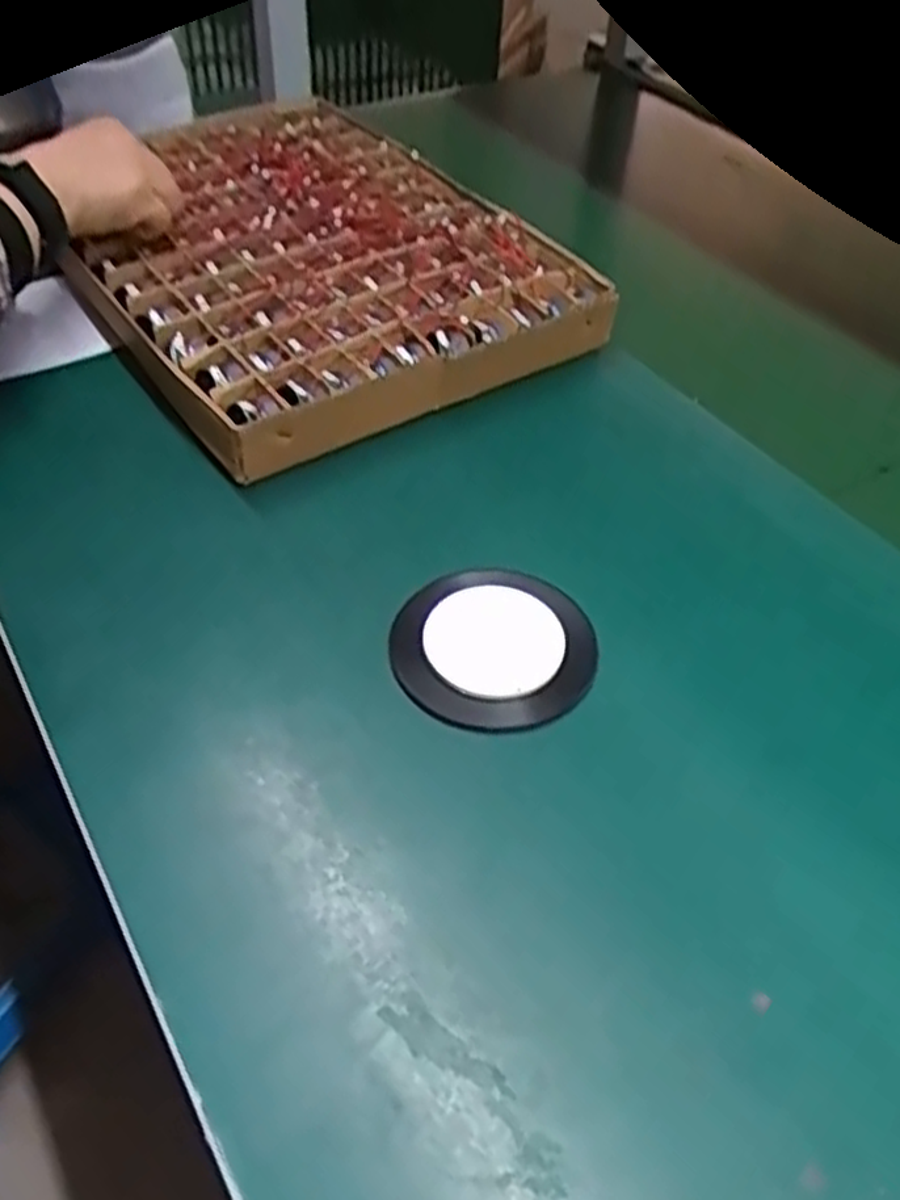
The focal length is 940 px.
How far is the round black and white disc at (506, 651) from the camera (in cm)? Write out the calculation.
Opposite edges: (387, 651), (598, 651)
Real size ≈ 10.4 cm
Apparent size = 598 - 387 = 211 px
Distance from the camera = focal length * real size / apparent size = 940 * 10.4 / 211 = 46.3 cm
